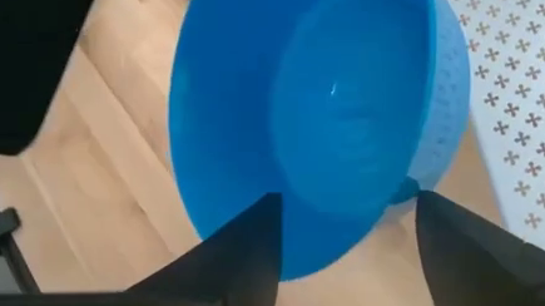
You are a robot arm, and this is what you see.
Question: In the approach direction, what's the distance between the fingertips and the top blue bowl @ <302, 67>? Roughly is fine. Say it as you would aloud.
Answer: eight centimetres

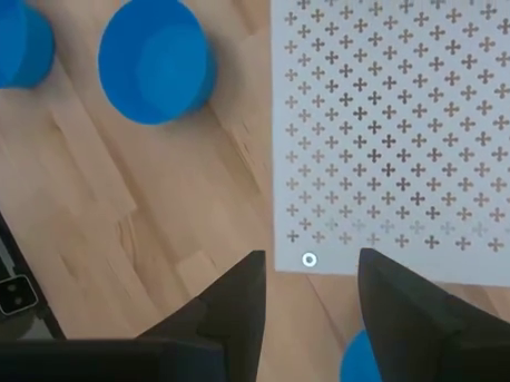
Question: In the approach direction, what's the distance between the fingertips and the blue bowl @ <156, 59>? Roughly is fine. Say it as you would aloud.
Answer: thirty-one centimetres

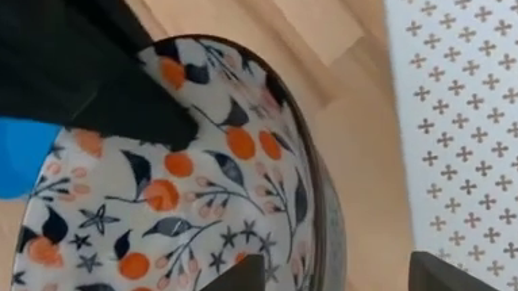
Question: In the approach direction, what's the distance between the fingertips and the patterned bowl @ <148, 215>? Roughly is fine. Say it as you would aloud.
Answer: four centimetres

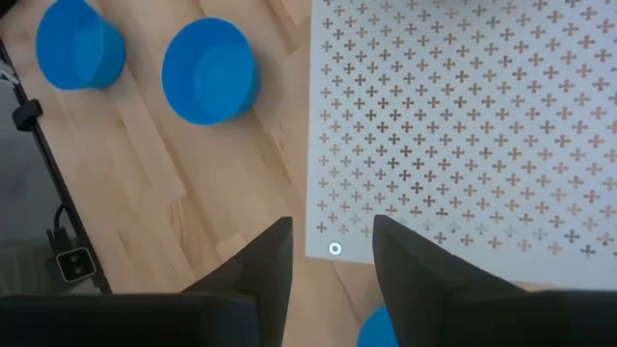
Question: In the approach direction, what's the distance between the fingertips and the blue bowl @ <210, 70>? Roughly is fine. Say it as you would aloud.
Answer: thirty-two centimetres

